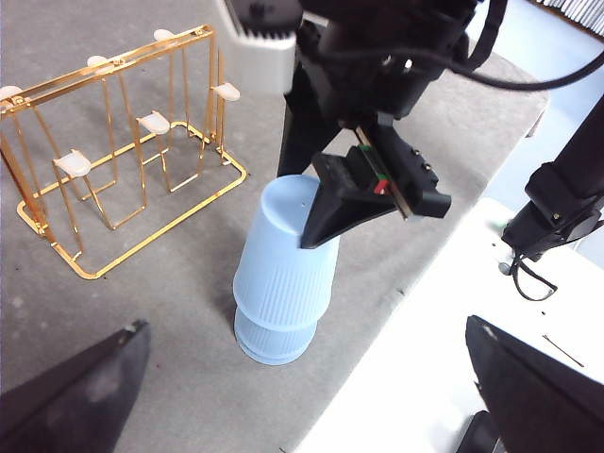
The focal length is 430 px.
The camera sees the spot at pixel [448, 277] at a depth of 54.2 centimetres.
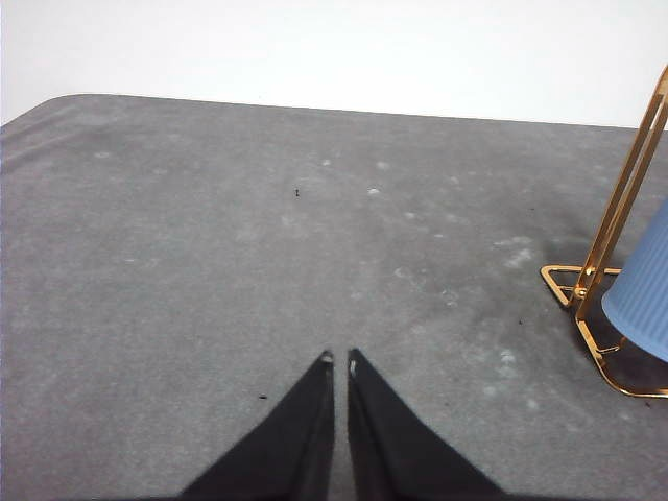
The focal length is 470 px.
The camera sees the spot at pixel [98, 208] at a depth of 41.9 centimetres.
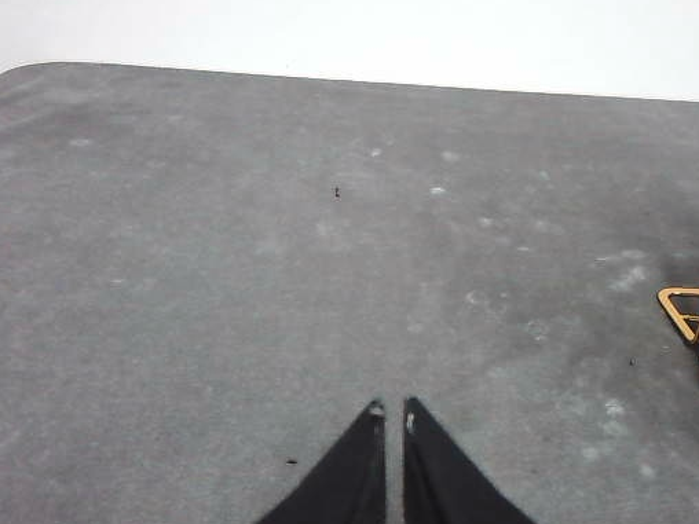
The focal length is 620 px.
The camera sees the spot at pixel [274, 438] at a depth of 27.0 centimetres.
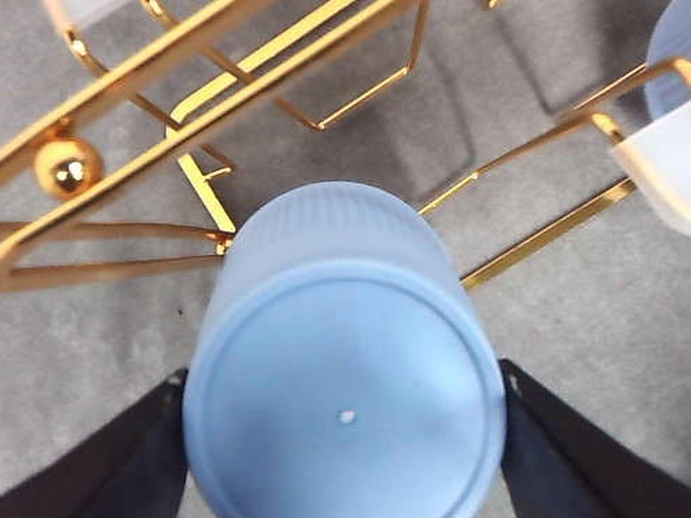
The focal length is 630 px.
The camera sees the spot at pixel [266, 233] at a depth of 12.5 centimetres.
